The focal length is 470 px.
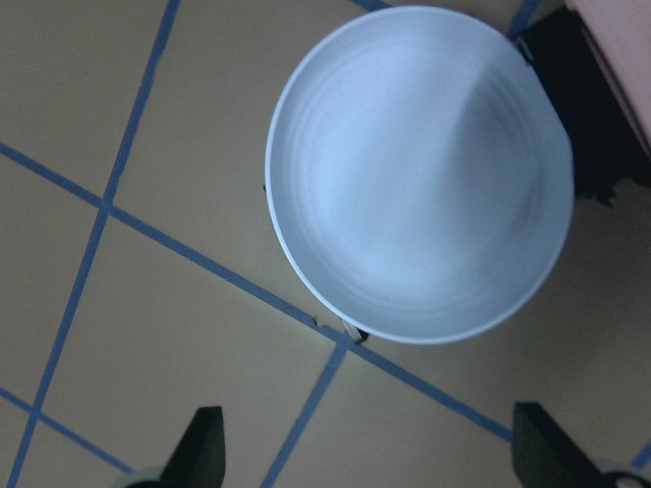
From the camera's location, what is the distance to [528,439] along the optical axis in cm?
13.3

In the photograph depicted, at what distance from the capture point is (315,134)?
0.313 metres

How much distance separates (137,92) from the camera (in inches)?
14.83

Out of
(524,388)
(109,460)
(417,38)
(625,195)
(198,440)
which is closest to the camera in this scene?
(198,440)

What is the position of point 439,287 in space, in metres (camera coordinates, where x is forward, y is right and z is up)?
(0.334, 0.079, -0.029)

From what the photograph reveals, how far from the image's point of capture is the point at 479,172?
32.5 centimetres

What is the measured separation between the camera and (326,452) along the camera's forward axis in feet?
1.364

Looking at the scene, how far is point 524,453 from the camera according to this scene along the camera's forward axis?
136 millimetres

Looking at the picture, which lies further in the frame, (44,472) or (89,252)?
(44,472)

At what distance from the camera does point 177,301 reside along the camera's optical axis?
41.1 cm

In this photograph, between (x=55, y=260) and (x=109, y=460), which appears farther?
(x=109, y=460)

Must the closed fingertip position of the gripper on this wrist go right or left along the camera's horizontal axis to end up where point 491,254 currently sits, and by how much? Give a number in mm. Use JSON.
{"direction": "right", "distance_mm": 100}

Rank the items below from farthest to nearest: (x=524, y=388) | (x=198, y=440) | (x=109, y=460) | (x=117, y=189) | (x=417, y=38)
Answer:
(x=109, y=460) > (x=117, y=189) > (x=524, y=388) > (x=417, y=38) > (x=198, y=440)

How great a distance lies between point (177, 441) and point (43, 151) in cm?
28.8

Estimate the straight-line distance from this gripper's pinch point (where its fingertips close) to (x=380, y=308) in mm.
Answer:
166

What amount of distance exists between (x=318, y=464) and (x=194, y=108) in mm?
321

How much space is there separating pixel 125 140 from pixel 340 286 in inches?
8.62

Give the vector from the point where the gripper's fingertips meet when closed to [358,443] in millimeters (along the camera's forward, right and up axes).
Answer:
(247, 14, -114)

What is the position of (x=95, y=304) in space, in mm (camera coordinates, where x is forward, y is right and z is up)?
(428, -211, -53)

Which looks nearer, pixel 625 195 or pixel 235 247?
pixel 625 195

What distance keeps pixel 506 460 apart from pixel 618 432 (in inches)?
3.46

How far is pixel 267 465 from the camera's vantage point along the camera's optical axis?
1.418 ft

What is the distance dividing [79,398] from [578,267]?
456 mm

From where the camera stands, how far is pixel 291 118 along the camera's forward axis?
0.283 m

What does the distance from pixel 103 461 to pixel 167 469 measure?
0.435m

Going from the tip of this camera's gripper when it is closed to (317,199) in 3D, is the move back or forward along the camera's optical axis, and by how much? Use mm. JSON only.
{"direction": "forward", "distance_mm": 169}

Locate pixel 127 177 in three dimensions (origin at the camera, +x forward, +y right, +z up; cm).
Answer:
(39.5, -16.8, 5.7)
